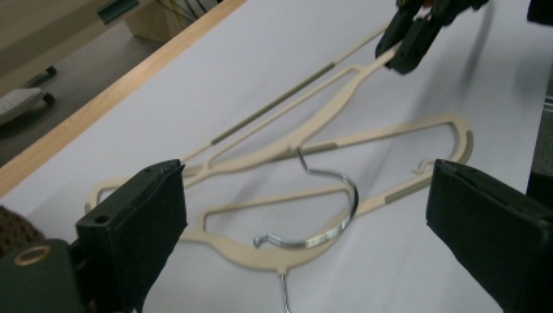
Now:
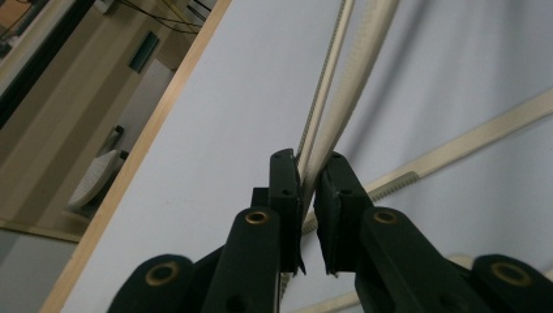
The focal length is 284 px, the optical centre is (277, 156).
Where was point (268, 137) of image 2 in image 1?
[248, 105]
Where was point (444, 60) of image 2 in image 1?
[367, 95]
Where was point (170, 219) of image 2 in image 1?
[152, 139]
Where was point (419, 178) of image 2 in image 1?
[336, 147]
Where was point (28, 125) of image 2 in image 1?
out of view
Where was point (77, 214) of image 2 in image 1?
out of view
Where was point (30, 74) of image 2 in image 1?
out of view
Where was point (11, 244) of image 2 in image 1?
out of view
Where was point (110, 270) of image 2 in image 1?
[81, 165]
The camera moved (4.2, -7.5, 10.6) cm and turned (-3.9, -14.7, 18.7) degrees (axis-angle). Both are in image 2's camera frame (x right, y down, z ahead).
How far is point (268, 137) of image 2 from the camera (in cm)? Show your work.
In image 1: (248, 105)
Lens distortion: small
Corrected for the turn = (248, 105) rotated by (3.9, 14.7, -18.7) degrees = (302, 85)
Disparity in y = 85 - 137 = -52 px
Pixels from centre = 85 - 156 = -71 px
Depth = (focal length · move down - pixels from centre · move ahead) / disparity = (284 · (-7.5) - (-71) · 10.6) / (-52) = (-2130 - (-752.6)) / (-52) = -1377.4 / (-52) = 26.5 cm
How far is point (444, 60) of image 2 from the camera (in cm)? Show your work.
In image 1: (367, 95)
Lens distortion: small
Corrected for the turn = (367, 95) rotated by (3.9, 14.7, -18.7) degrees = (425, 24)
Disparity in y = 24 - 60 = -36 px
Pixels from centre = 24 - 156 = -132 px
Depth = (focal length · move down - pixels from centre · move ahead) / disparity = (284 · (-7.5) - (-132) · 10.6) / (-36) = (-2130 - (-1399.2)) / (-36) = -730.8 / (-36) = 20.3 cm
